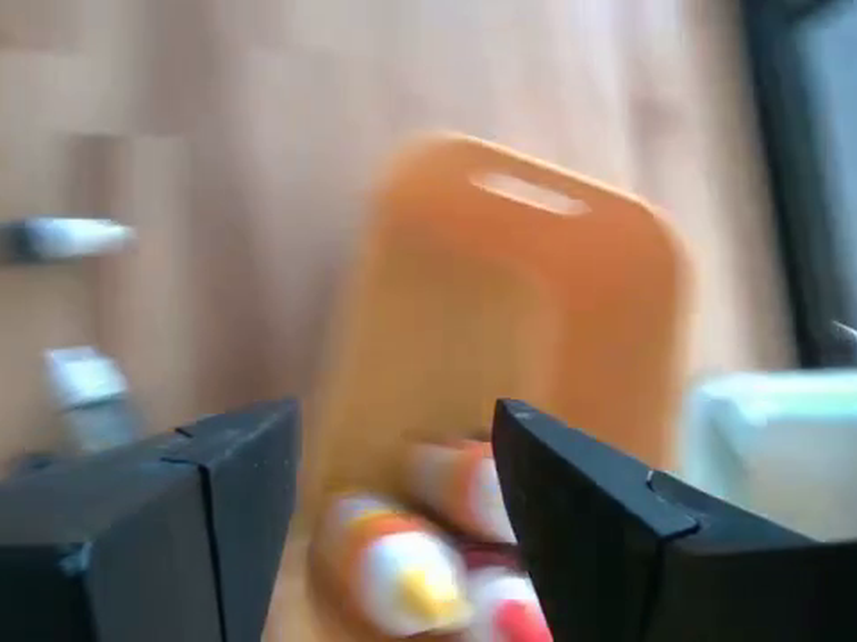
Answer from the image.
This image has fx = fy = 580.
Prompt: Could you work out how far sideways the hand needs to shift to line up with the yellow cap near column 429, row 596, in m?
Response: right by 0.013 m

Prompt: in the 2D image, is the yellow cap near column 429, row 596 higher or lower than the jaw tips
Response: lower

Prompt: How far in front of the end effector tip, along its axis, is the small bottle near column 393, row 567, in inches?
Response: 1.9 in

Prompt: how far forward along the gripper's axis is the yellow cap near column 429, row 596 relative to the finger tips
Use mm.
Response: 38 mm

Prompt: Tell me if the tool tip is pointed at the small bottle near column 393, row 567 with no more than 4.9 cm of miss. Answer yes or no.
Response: no

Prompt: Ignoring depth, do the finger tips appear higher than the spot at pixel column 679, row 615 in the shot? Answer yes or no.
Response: yes

